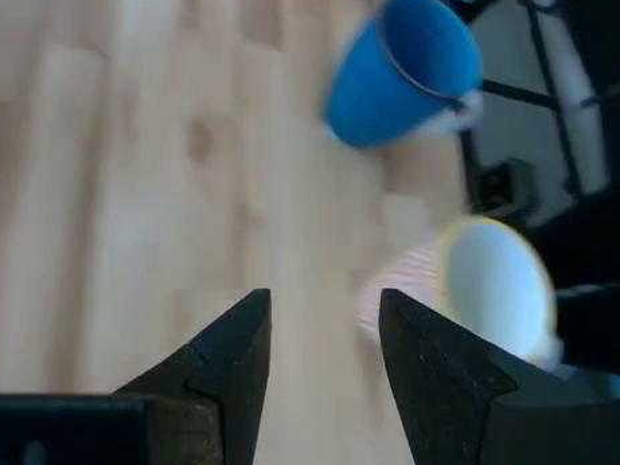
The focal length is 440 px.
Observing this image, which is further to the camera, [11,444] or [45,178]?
[45,178]

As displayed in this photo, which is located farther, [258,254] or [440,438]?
[258,254]

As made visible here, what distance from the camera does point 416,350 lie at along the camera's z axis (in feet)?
0.278

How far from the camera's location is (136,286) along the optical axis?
0.268 m

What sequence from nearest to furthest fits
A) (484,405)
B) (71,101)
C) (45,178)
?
(484,405)
(45,178)
(71,101)

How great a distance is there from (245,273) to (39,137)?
159 millimetres

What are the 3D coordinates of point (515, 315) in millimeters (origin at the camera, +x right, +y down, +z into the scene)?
(124, 50, 267)

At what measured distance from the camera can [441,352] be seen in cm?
7.5

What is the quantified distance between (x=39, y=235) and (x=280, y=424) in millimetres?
190

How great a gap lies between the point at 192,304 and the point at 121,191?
8.8 cm

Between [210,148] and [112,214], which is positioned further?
[210,148]

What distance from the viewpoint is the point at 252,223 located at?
31.5 centimetres

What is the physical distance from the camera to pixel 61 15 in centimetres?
29.7

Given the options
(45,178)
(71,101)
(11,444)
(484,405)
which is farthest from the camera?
(71,101)

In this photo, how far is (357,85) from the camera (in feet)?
1.020

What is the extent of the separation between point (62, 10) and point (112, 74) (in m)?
0.058

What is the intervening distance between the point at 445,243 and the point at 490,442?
195 mm

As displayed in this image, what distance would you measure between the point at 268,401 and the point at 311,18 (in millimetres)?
330

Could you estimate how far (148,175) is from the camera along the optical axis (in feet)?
0.958

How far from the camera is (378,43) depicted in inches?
10.95

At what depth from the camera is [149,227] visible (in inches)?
11.11

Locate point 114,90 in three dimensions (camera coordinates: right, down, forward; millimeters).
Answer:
(-137, -100, 299)

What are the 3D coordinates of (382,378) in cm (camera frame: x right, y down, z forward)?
(5.3, 10.8, 32.3)
